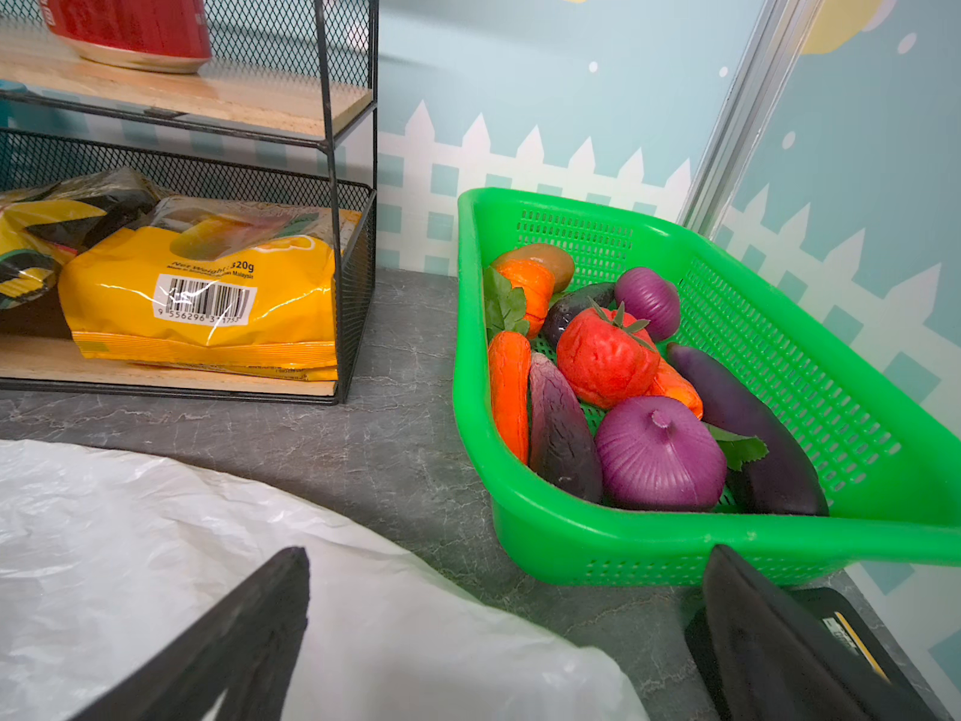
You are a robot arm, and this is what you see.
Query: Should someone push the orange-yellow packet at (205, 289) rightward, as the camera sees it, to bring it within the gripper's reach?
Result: yes
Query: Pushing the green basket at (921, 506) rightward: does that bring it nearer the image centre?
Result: no
